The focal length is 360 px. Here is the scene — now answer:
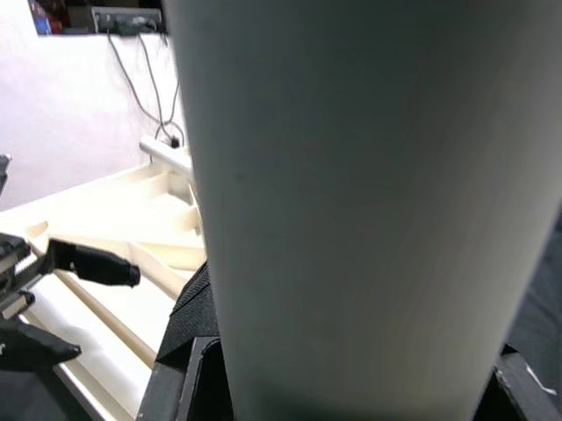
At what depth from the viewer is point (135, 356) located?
0.275m

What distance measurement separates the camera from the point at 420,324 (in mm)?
49

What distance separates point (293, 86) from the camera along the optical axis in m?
0.038

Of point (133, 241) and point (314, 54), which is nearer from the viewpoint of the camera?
point (314, 54)

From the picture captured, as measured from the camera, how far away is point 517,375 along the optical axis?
62mm

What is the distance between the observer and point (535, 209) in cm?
4.4

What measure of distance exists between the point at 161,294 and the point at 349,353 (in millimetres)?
313

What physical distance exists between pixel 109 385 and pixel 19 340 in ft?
0.253

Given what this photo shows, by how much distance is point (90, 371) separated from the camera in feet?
0.834

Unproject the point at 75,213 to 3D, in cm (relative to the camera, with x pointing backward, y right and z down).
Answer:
(-44.2, -25.8, 1.1)

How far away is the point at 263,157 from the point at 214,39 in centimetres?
1.4

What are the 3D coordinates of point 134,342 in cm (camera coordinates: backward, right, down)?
(-29.1, -12.1, 11.3)

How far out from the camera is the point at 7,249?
9.18 inches

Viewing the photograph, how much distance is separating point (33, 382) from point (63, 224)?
0.197 metres

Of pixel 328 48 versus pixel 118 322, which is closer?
pixel 328 48

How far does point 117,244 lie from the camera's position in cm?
37.7

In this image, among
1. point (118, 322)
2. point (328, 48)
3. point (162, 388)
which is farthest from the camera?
point (118, 322)

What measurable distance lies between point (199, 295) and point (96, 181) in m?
0.487

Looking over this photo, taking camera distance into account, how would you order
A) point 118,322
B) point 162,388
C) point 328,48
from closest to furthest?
1. point 328,48
2. point 162,388
3. point 118,322

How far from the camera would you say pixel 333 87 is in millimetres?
37

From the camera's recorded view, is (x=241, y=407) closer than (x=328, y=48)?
No

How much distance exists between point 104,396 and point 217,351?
9.25 inches

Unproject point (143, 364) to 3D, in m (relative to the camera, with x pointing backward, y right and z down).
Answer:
(-0.269, -0.106, 0.121)
